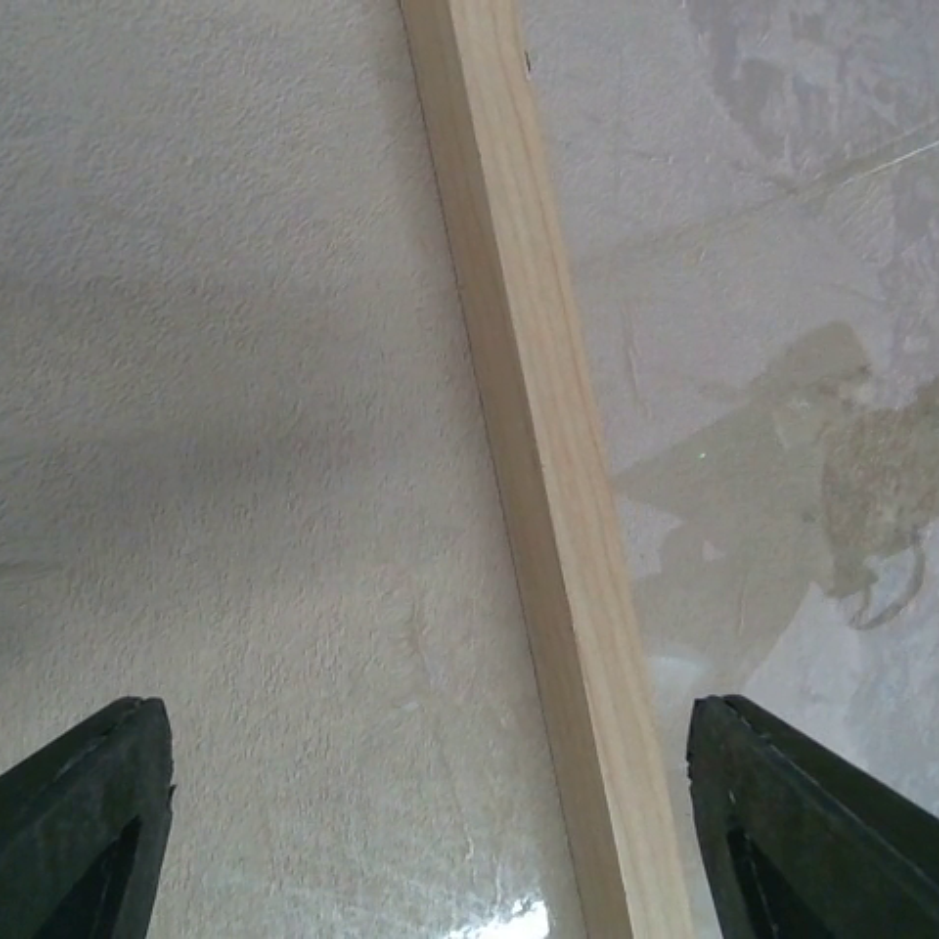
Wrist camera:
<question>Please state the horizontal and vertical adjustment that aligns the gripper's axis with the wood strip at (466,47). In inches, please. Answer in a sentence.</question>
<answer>In gripper coordinates, pointing the fingers straight at the wood strip at (466,47) calls for a shift of 0.3 inches to the right and 3.2 inches up.</answer>
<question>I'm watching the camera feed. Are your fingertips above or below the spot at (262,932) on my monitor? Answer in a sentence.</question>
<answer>In the photo, the fingertips are above the spot at (262,932).</answer>
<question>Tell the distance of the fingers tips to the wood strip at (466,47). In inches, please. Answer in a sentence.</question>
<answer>The wood strip lies roughly 4.8 inches from the fingertips.</answer>
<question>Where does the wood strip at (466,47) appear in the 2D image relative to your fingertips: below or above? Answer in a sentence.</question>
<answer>In the 2D image, the wood strip at (466,47) is above the fingertips.</answer>
